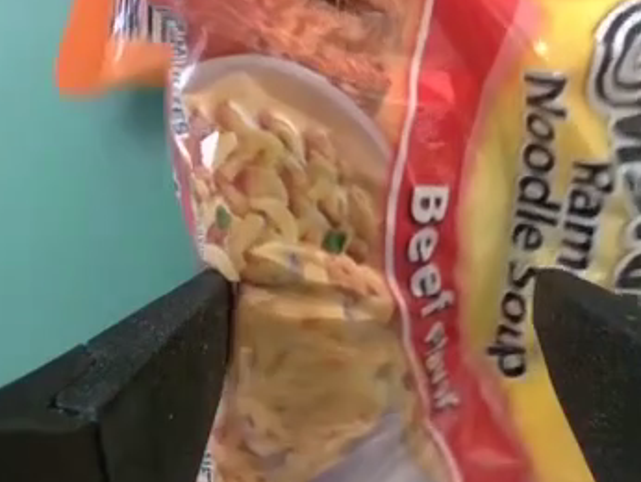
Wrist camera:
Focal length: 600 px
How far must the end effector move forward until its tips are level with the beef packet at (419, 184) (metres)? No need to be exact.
0.01 metres
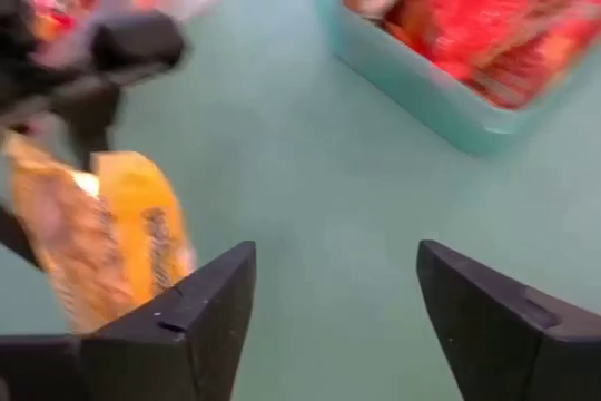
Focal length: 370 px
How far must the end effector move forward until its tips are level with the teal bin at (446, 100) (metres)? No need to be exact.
0.14 metres
